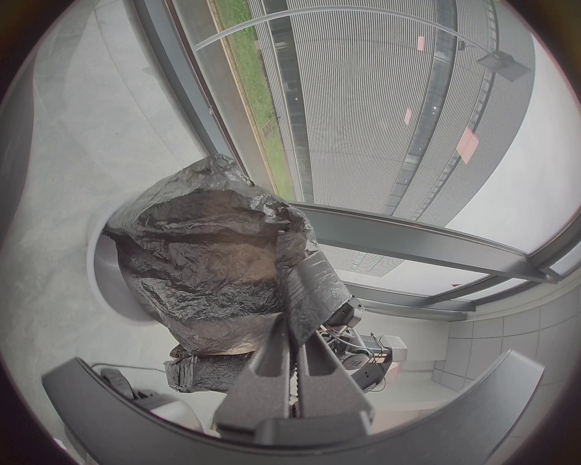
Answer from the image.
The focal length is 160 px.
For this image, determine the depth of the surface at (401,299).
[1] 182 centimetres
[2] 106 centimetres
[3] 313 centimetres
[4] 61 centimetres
1
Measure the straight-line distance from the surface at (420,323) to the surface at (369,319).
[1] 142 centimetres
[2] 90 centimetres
2
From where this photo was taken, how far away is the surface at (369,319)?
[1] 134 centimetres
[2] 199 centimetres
2
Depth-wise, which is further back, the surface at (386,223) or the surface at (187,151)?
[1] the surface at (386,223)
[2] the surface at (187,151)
1
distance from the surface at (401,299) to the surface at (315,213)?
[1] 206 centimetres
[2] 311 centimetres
1
